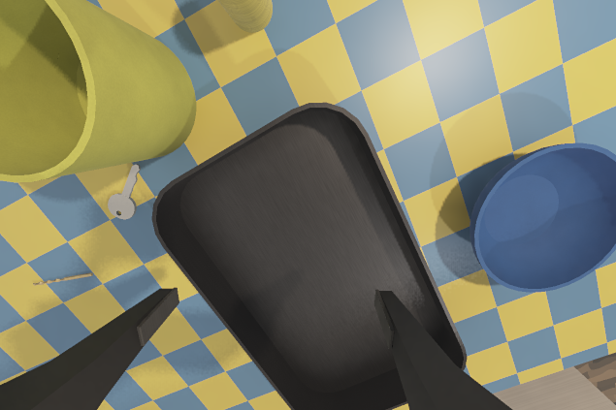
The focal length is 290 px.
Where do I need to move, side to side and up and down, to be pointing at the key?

13.1 cm to the left and 2.7 cm up, then it's aligned.

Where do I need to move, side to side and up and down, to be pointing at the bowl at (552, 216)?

21.0 cm to the right and 1.1 cm up, then it's aligned.

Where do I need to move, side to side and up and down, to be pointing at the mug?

14.6 cm to the left and 10.3 cm up, then it's aligned.

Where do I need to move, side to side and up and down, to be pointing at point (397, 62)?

7.5 cm to the right and 12.1 cm up, then it's aligned.

